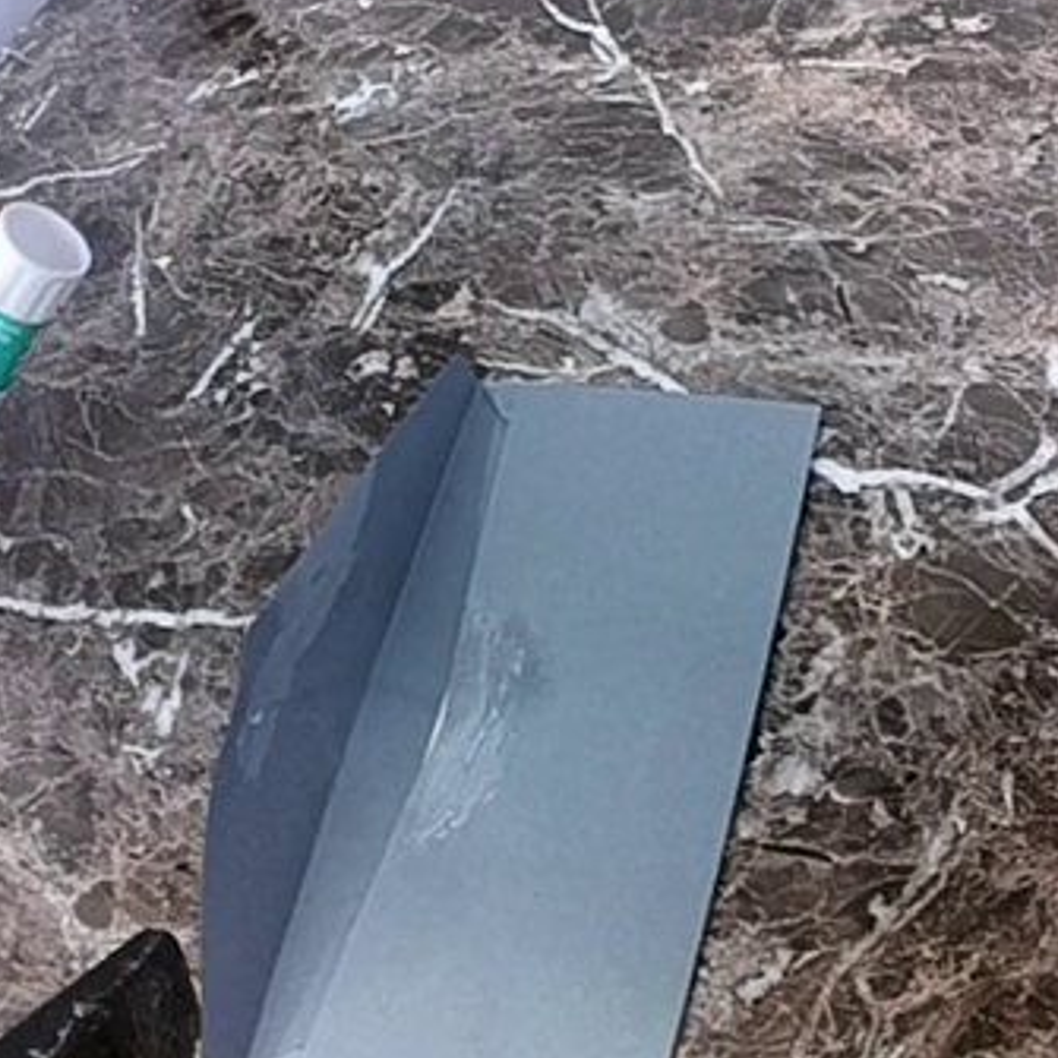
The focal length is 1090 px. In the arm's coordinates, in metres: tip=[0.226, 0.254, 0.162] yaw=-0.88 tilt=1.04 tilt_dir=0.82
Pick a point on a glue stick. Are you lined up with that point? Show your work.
Glue stick: pixel (30, 263)
Spot straight below the gripper: (818, 1051)
Gap right in the picture ≈ -0.132 m
Gap up in the picture ≈ 0.132 m
Picture right, in the arm's axes = (cos(yaw), sin(yaw)) = (cos(-0.88), sin(-0.88)) = (0.637, -0.771)
Picture up, in the arm's axes = (-sin(yaw), cos(yaw)) = (0.771, 0.637)
Move = gap right · picture right + gap up · picture up = -0.132 · (0.637, -0.771) + 0.132 · (0.771, 0.637) = (0.018, 0.186) m
Goal = tip + move = (0.226, 0.254) + (0.018, 0.186) = (0.244, 0.440) m
Distance to move = √(0.018² + 0.186²) = 0.187 m
Lined up (within 0.02 m)? 0.187 ≥ 0.02, so no
